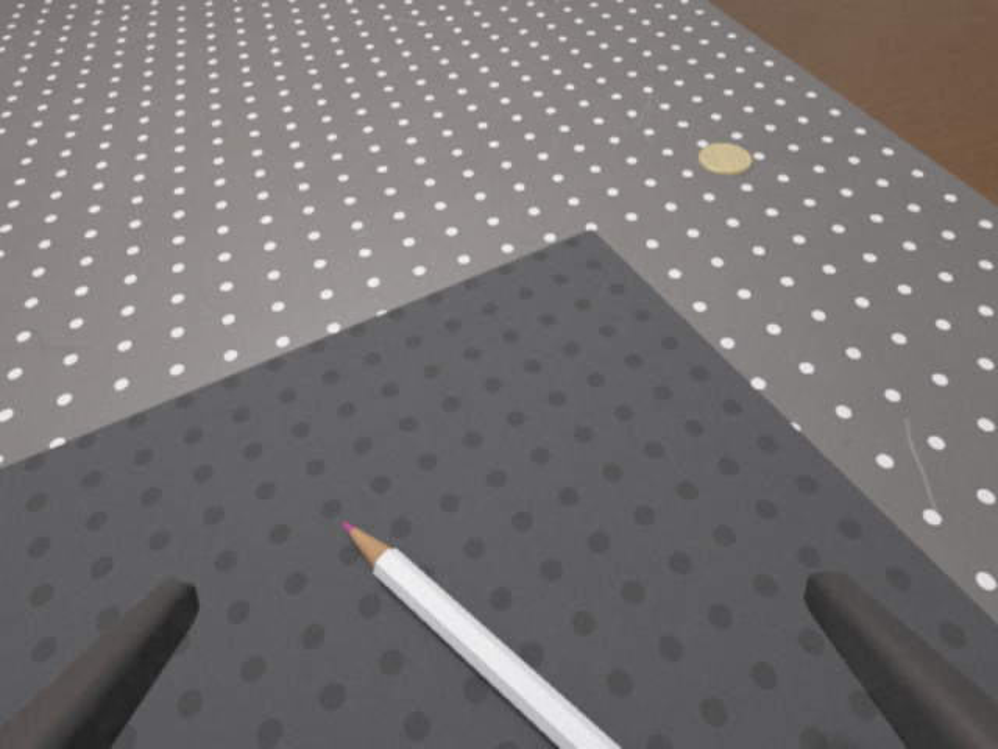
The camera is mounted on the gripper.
Point the gripper at the coin: going by the camera picture, up or down? Reply in plain English. Camera frame says up.
For alignment with the pencil, how should the TCP move across and up or down in its own frame? Reply in plain English. Adjust 4 millimetres left and 36 millimetres down.
With a tolerance of 50 millimetres, is the gripper pointed at the point at (244, 584)? Return a boolean. False
Before grasping the point at (53, 244), what lateral and vertical alignment move is needed? Reply in plain English. Move the gripper 188 millimetres left and 44 millimetres up.
Whether the coin is to the gripper's right. Return a boolean. True
